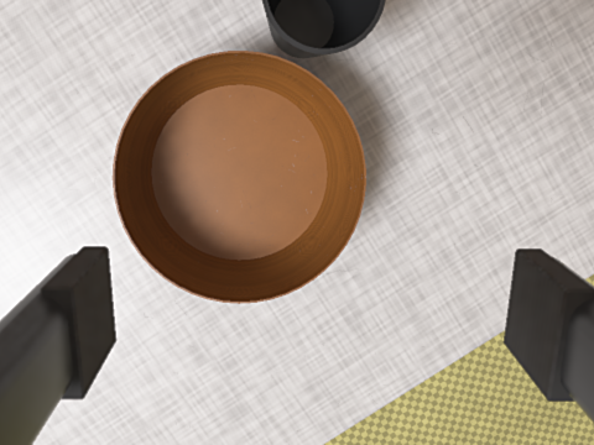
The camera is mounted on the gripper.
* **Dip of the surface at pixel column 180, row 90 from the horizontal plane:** 73 degrees
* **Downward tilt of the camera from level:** 79 degrees
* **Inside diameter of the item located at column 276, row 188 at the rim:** 6 inches
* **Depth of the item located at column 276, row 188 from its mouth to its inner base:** 3 inches
